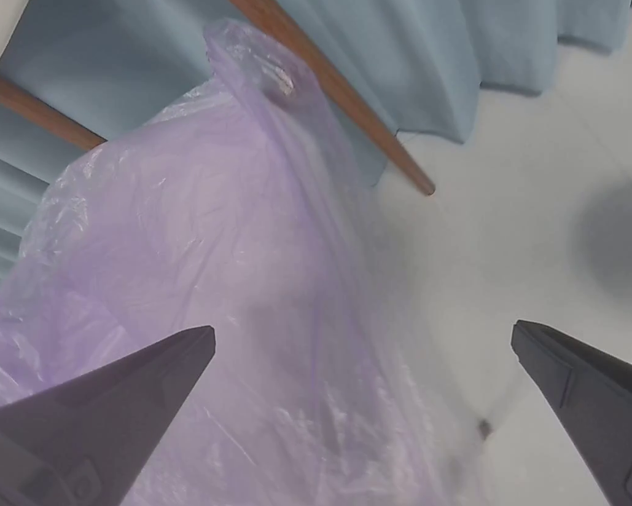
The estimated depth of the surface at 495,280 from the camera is 47 centimeters.
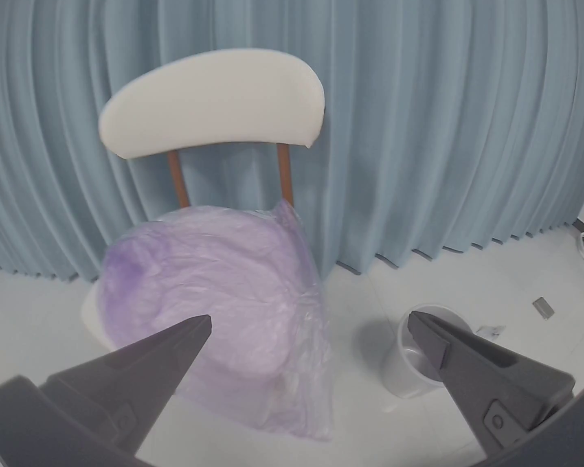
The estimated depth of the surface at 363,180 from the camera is 64 centimeters.
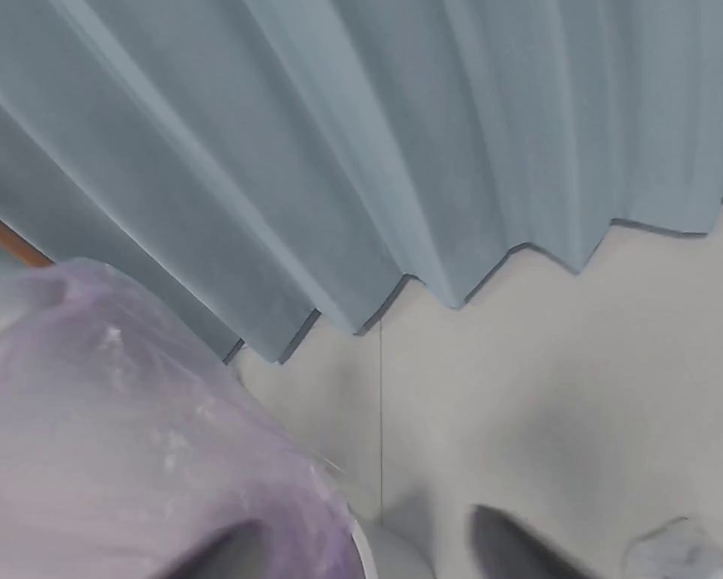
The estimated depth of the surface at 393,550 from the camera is 35 centimeters.
